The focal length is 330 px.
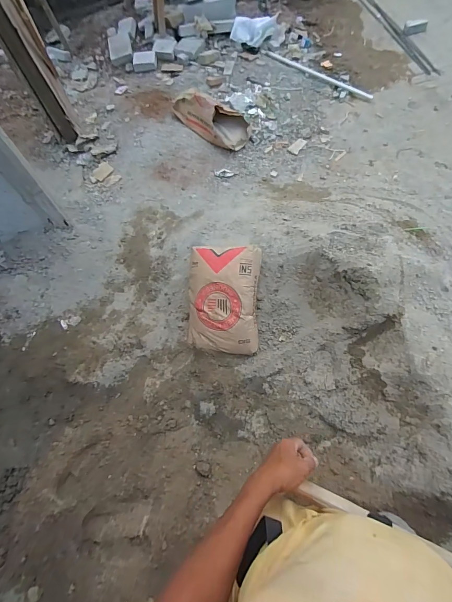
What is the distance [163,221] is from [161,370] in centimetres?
101.6

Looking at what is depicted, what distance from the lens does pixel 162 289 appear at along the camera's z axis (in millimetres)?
2024

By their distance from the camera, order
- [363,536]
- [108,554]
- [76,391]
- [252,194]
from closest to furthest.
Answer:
[363,536], [108,554], [76,391], [252,194]

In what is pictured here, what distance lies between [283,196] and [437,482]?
1.90 meters

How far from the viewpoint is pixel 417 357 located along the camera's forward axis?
4.503 feet

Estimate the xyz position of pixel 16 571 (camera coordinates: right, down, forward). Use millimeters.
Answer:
(-1001, 1293, 1575)

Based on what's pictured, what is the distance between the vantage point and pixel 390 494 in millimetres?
1281

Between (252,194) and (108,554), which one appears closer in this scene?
(108,554)

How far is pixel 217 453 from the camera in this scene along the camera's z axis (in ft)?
5.30

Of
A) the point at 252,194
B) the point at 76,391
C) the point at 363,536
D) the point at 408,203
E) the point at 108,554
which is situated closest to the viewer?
the point at 363,536

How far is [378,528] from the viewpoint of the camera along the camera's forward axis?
43.9cm

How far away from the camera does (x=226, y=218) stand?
2.19 m

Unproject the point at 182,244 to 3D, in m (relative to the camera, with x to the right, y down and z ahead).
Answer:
(-0.273, -0.355, 2.067)

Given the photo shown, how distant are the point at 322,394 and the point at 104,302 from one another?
1399 millimetres

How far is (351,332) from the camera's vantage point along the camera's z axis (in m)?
1.59

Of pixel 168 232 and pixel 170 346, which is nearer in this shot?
pixel 170 346

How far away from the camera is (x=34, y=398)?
6.108ft

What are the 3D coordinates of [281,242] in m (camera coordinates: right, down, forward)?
(0.298, -0.318, 1.786)

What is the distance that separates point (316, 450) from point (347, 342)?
21.14 inches

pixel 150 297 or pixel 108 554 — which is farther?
pixel 150 297

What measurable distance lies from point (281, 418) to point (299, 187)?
168.2cm

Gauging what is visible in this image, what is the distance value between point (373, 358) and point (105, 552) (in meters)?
1.41

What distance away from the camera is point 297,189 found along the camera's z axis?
244.2 cm
